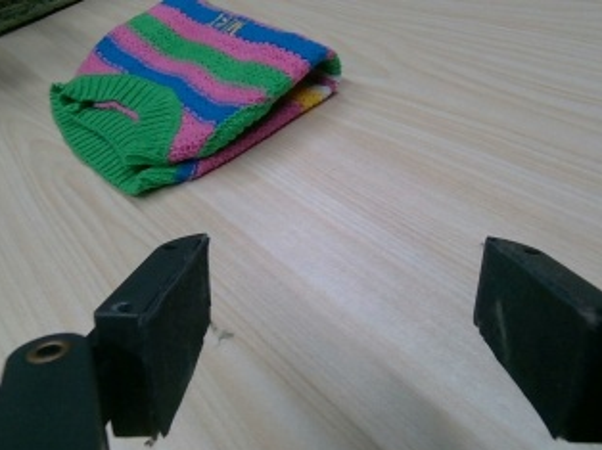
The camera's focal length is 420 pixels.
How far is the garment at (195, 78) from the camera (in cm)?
24.1
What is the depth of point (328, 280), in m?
0.160
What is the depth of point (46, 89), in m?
0.303
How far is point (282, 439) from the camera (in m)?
0.127
